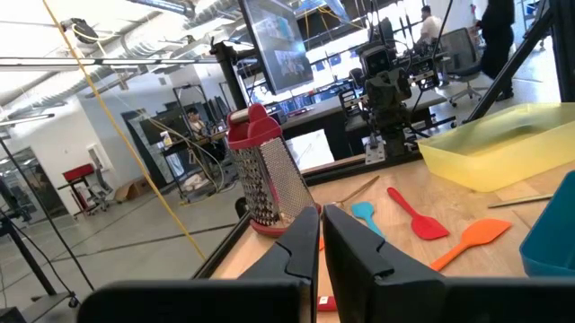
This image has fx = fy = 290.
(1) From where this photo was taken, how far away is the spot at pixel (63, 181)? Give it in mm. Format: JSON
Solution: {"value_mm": 4740}
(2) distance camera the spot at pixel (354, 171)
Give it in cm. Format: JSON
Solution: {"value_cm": 75}
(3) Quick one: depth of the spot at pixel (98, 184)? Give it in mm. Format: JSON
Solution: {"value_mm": 4902}
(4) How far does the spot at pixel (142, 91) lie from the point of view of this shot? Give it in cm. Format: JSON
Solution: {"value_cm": 477}
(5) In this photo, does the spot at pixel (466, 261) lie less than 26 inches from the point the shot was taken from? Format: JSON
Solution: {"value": true}
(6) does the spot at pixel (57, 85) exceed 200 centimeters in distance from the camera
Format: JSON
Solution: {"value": true}
